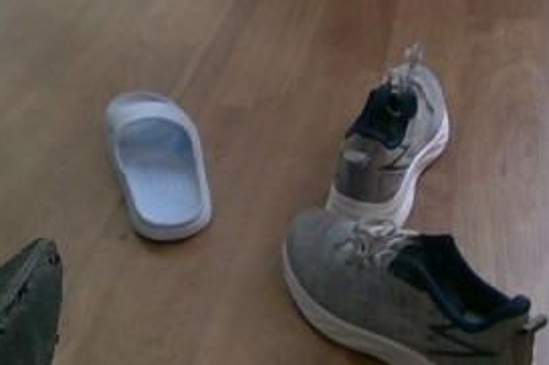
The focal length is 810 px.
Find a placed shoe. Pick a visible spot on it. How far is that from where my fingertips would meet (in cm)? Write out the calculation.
Where the fingertips would meet: at (392, 266), depth: about 10.0 cm
Placed shoe: at (390, 293), depth: about 64.4 cm
Ahead = object depth - fingertip depth = 64.4 - 10.0 = 54.4 cm
Right of the fingertips: about 4.1 cm
Down from the fingertips: about 14.4 cm
Distance = sqrt(ahead^2 + right^2 + down^2) = sqrt(54.4^2 + 4.1^2 + 14.4^2) = 56.4 cm
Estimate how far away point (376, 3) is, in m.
1.208
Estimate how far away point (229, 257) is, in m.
0.773
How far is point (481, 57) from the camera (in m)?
1.078
